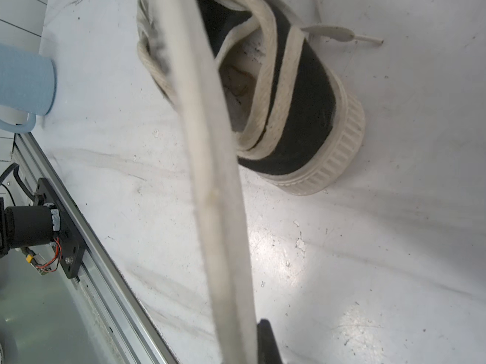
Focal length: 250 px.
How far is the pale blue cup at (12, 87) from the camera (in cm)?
40.7
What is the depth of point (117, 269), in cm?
33.9
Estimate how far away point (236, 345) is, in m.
0.064
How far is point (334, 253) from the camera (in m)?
0.172
